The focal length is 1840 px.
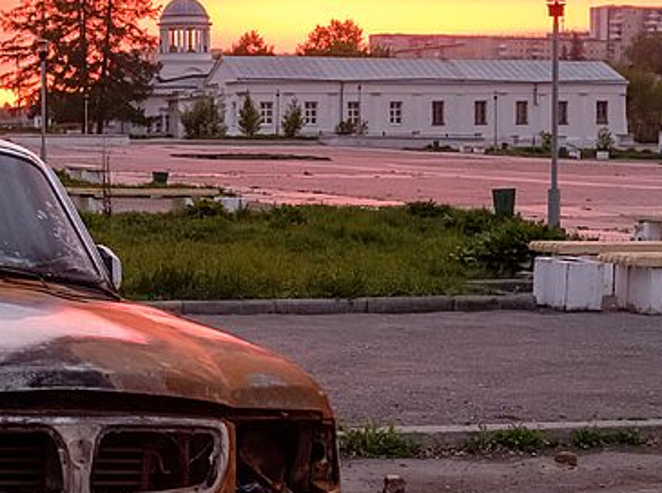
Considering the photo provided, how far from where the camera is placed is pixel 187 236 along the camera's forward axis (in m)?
26.0

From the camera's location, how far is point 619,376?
511 inches

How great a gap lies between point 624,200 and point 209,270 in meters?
29.3

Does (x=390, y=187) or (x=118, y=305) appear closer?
(x=118, y=305)

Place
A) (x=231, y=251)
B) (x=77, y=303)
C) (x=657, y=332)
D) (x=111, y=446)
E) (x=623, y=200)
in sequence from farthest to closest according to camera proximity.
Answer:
(x=623, y=200), (x=231, y=251), (x=657, y=332), (x=77, y=303), (x=111, y=446)

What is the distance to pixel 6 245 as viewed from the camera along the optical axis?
6210 mm

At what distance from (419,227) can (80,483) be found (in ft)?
78.8

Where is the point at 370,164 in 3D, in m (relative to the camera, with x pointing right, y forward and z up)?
(1.62, 75.83, 3.36)

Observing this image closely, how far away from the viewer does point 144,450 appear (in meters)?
4.75

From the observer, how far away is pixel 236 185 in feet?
170

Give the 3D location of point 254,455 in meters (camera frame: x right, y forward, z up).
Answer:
(-0.21, 5.11, -0.58)

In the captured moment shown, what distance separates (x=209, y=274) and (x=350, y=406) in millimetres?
7039

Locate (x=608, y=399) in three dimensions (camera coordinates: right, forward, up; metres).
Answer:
(1.77, 11.80, -0.98)

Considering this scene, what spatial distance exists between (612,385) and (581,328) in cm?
367

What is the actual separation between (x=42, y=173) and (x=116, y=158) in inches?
2824

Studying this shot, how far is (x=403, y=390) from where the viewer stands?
39.3ft

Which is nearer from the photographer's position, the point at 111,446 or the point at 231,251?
the point at 111,446

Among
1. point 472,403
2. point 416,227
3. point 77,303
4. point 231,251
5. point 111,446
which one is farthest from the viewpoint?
point 416,227

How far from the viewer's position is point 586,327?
16.3 meters

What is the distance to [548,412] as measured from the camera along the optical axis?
1120 cm

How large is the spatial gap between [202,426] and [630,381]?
8.25 m

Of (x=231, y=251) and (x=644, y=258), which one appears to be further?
(x=231, y=251)

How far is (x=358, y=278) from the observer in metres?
18.4
